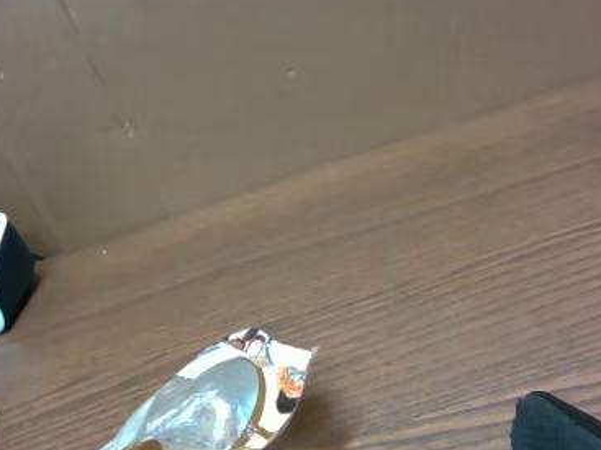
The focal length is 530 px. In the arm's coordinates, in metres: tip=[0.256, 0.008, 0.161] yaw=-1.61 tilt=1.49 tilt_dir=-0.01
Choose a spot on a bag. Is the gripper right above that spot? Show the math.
Bag: pixel (208, 411)
Where the gripper would land: below the picture
Offset right in the picture ~ -0.075 m
Offset up in the picture ~ 0.125 m
Picture right, in the arm's axes = (cos(yaw), sin(yaw)) = (cos(-1.61), sin(-1.61)) = (-0.039, -0.999)
Picture up, in the arm's axes = (-sin(yaw), cos(yaw)) = (0.999, -0.039)
Move = offset right * picture right + offset up * picture up = -0.075 * (-0.039, -0.999) + 0.125 * (0.999, -0.039) = (0.128, 0.070) m
Target = tip + move = (0.256, 0.008) + (0.128, 0.070) = (0.384, 0.078) m
Distance to move = sqrt(0.128**2 + 0.070**2) = 0.146 m
Lined up (within 0.02 m)? 0.146 >= 0.02, so no
